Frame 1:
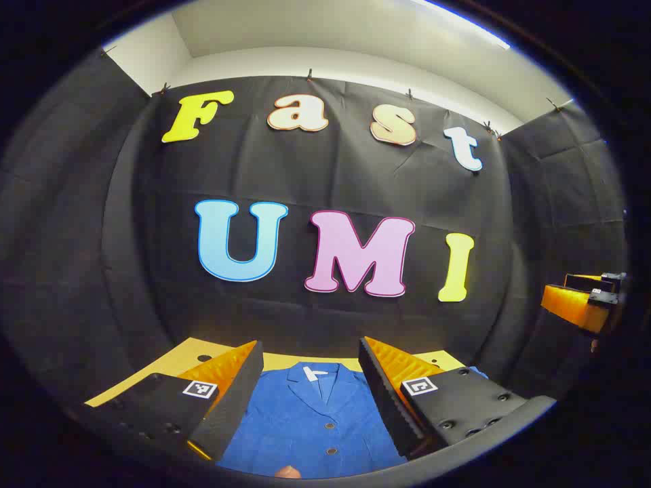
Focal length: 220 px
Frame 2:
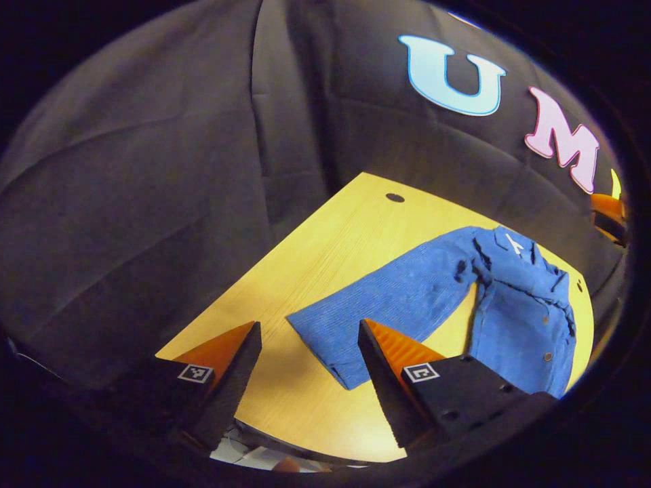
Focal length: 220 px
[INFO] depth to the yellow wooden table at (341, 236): 42 centimeters
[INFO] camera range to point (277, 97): 54 centimeters
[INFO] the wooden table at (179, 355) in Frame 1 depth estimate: 56 centimeters
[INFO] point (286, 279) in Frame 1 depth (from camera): 73 centimeters
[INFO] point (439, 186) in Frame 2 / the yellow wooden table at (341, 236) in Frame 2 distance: 46 centimeters
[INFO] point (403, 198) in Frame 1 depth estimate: 74 centimeters
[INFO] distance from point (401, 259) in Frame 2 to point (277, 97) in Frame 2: 66 centimeters
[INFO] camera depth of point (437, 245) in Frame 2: 40 centimeters
